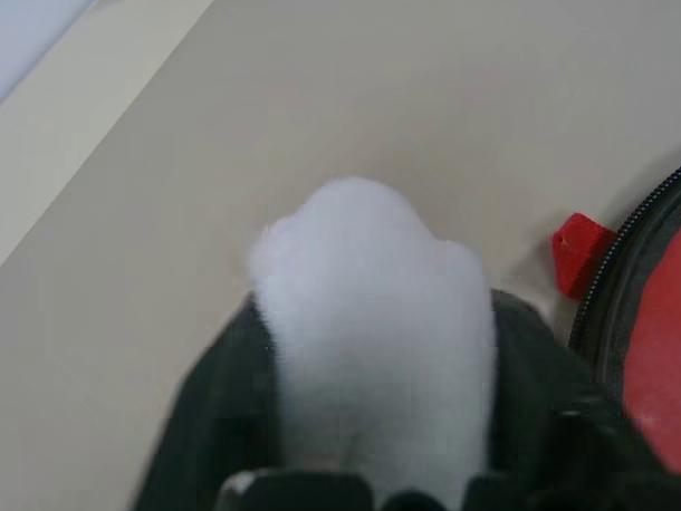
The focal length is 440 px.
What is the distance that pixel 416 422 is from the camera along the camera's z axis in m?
0.066

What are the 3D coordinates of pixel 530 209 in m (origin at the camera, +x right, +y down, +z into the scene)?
(0.071, -0.017, 0.164)

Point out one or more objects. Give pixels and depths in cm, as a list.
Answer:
- white pom-pom (362, 248): 7.3 cm

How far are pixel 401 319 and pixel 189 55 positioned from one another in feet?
1.052

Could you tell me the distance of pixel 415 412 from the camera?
66 mm

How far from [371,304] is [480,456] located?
2.8 centimetres

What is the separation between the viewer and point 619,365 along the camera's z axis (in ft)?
0.396

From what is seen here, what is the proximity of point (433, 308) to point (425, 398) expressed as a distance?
1.4 cm

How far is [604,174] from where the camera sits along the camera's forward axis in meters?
0.157

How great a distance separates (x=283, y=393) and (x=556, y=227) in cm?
12.8

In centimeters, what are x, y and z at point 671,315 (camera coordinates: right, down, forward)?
(9.2, 1.7, 12.1)

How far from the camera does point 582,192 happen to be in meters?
0.158

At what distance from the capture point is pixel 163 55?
1.076 ft

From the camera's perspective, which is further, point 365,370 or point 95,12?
point 95,12

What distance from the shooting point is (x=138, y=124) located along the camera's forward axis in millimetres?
307

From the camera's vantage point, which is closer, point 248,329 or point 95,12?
point 248,329

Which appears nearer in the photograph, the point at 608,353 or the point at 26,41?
the point at 608,353

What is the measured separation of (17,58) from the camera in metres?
0.268
